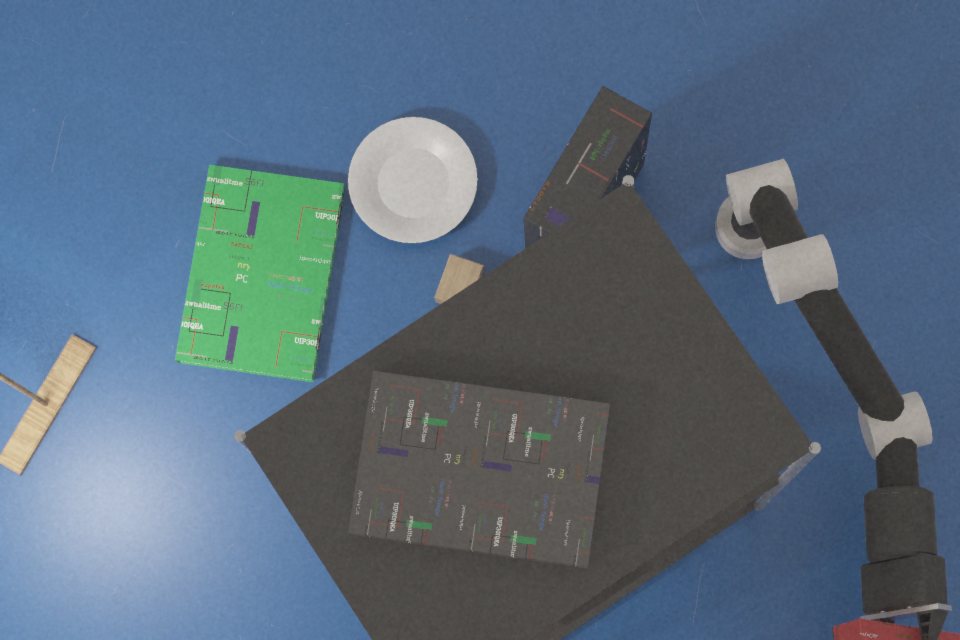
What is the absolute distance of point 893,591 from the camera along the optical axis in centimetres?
217.7

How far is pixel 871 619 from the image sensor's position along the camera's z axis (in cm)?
220.3

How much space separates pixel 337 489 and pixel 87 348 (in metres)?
0.641

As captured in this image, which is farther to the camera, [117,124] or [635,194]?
[117,124]

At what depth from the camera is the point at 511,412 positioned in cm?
184.6

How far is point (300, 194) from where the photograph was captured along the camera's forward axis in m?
2.427

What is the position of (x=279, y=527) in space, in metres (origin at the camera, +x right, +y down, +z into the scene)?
(-0.216, 0.224, 2.383)

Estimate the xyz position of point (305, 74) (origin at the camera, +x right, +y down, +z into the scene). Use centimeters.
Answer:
(-19.5, -27.5, 247.2)

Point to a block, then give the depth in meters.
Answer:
(457, 277), 2.394 meters

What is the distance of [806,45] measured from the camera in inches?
96.78

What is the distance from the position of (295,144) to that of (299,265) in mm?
143

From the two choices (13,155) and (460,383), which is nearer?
(460,383)

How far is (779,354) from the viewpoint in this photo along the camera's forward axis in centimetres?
239.8

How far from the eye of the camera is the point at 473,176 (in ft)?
7.957

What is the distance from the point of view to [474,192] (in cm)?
242.1

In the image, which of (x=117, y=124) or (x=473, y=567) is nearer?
(x=473, y=567)

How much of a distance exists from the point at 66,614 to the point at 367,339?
43.8 cm

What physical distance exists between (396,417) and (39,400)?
0.654 metres
